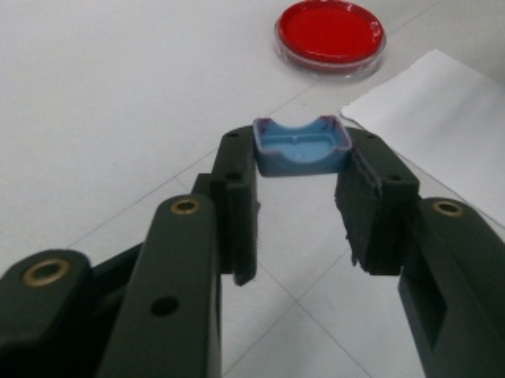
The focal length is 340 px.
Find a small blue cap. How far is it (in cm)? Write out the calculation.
Location: (302, 147)
Edge pixels: (255, 148), (351, 144)
Size in pixels = √((351 − 255)² + (148 − 144)²) = 96 px
True size ≈ 2.3 cm
Depth = focal length × true size / size in pixels = 340 × 2.3 / 96 = 8.1 cm
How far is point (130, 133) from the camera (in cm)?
20.3
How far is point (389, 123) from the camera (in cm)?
21.3
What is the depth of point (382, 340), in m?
0.143
